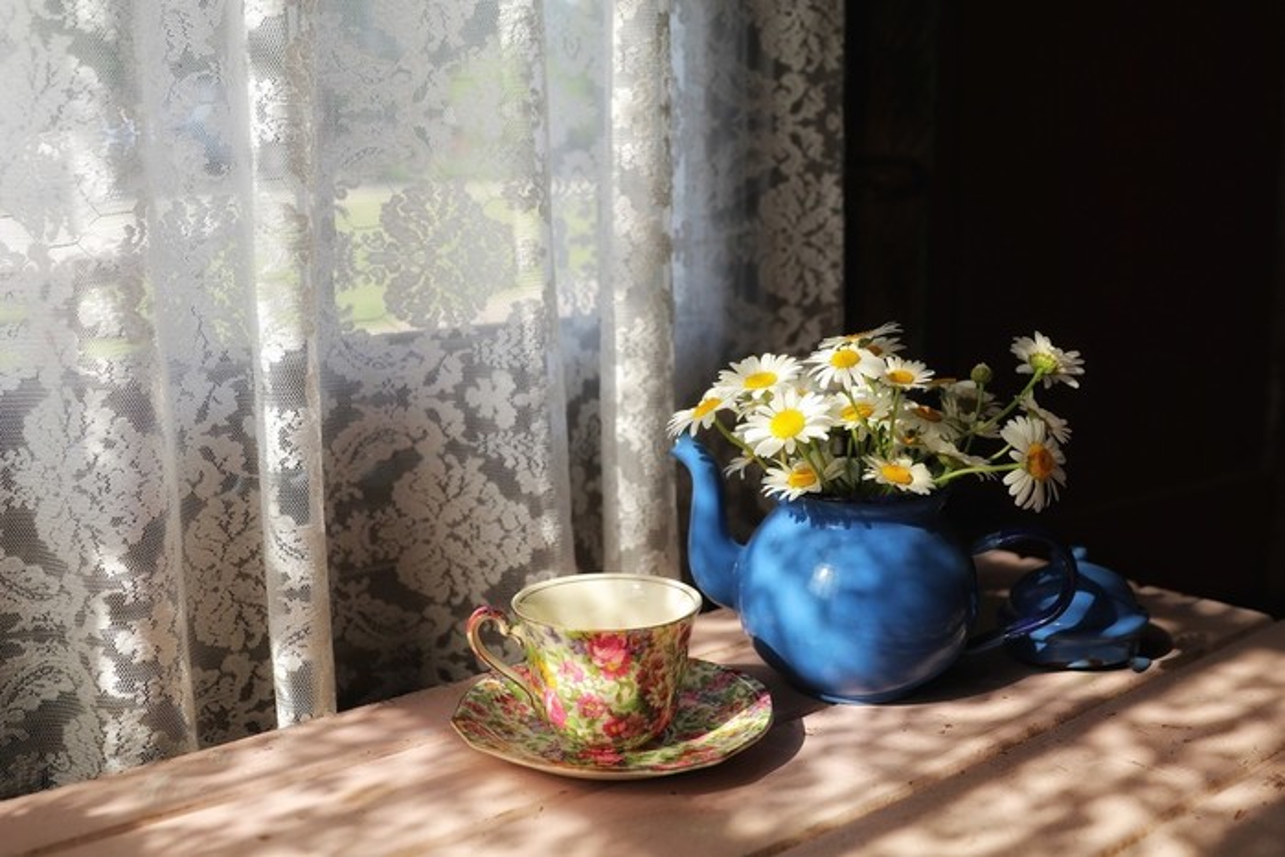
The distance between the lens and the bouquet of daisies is 38.8 in.
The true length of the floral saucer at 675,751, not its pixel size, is 5.3 in.
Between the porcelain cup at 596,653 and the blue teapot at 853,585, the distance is 5.1 in.
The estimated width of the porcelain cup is 3.6 in.
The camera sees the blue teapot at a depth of 37.4 in.
